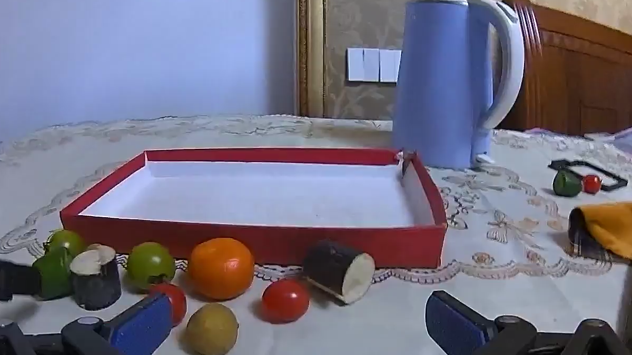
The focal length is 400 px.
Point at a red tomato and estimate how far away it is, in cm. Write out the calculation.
Pixel: (284, 297)
Edges: (262, 301), (309, 301)
Apparent size = 309 − 262 = 47 px
Actual size ≈ 2.8 cm
Distance from the camera = focal length × actual size ÷ apparent size = 400 × 2.8 ÷ 47 = 23.8 cm
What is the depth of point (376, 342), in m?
0.21
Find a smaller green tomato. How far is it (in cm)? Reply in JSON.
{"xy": [150, 264], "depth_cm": 24.5}
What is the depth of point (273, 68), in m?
1.06
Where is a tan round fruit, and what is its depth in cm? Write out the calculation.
Pixel: (211, 331)
Edges: (193, 313), (231, 348)
Apparent size = √((231 − 193)² + (348 − 313)²) = 52 px
Actual size ≈ 2.7 cm
Distance from the camera = focal length × actual size ÷ apparent size = 400 × 2.7 ÷ 52 = 20.8 cm
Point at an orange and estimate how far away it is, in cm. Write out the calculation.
Pixel: (220, 267)
Edges: (187, 269), (253, 269)
Apparent size = 253 − 187 = 66 px
Actual size ≈ 4.2 cm
Distance from the camera = focal length × actual size ÷ apparent size = 400 × 4.2 ÷ 66 = 25.5 cm
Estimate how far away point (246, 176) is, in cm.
45.0
